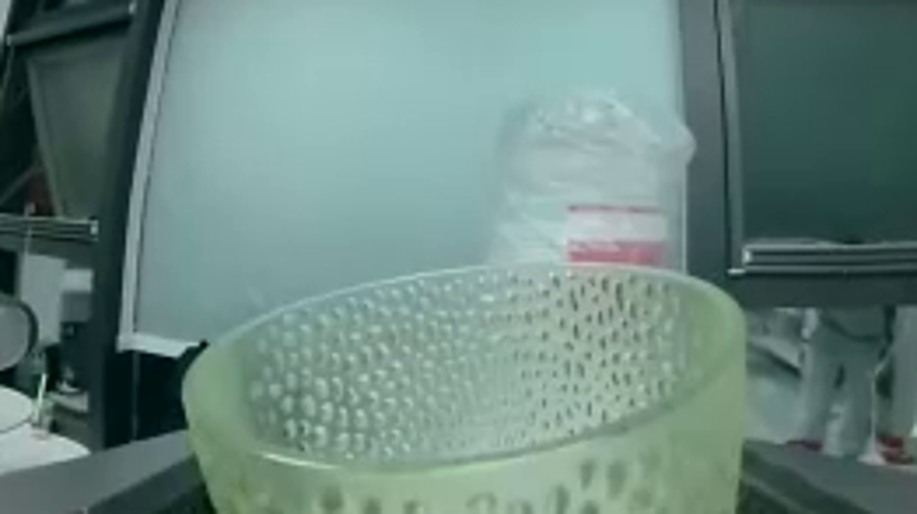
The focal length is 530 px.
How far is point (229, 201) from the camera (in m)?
1.49
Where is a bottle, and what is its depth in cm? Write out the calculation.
Location: (589, 176)
Edge pixels: (502, 175), (683, 192)
Apparent size = √((683 - 502)² + (192 - 175)²) = 182 px
Real size ≈ 23.6 cm
Depth = focal length · real size / apparent size = 530 · 23.6 / 182 = 68.7 cm
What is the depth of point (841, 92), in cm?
121.4
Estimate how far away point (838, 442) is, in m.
1.43
